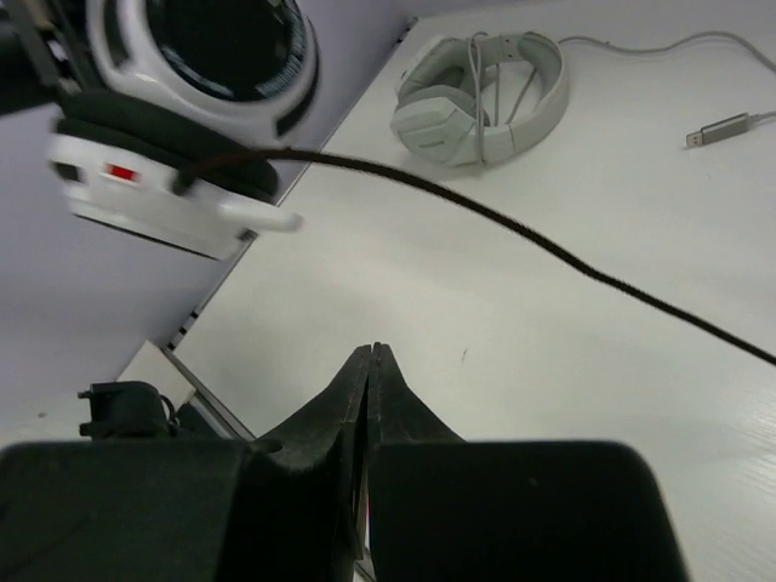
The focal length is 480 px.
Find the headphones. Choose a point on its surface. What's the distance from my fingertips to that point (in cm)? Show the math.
Where the fingertips would meet: pixel (373, 356), depth: about 14.9 cm
Headphones: pixel (434, 124), depth: about 52.2 cm
Ahead = object depth - fingertip depth = 52.2 - 14.9 = 37.3 cm
Right of the fingertips: about 5.3 cm
Down from the fingertips: about -20.5 cm
Straight-line distance = sqrt(ahead^2 + right^2 + down^2) = sqrt(37.3^2 + 5.3^2 + (-20.5)^2) = 42.9 cm
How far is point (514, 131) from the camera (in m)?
0.509
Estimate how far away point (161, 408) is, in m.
0.481
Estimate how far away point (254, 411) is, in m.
0.556
